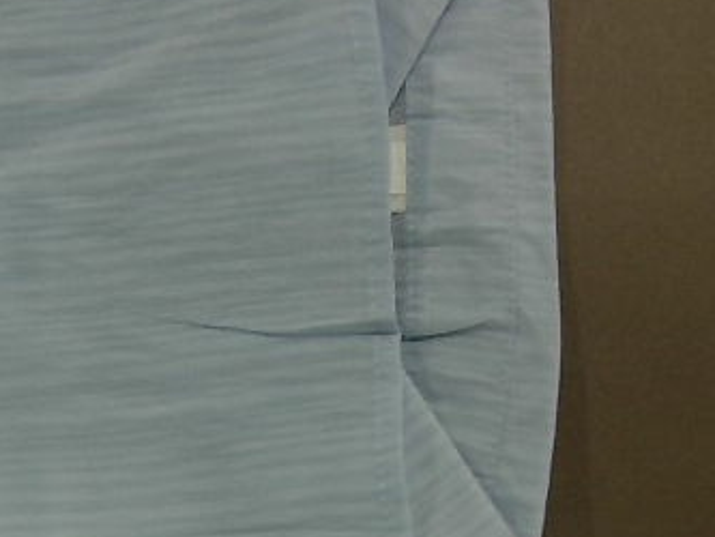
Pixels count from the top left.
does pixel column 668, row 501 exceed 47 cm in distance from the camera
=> Nope.
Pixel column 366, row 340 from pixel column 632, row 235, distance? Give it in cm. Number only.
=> 7.8
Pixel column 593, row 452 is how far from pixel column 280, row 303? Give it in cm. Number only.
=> 9.5
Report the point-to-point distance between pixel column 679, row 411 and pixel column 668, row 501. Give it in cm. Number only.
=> 2.4
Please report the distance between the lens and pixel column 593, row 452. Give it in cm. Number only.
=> 27.6
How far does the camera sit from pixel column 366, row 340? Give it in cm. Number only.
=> 27.9
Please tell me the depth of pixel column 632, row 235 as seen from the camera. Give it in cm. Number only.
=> 28.5
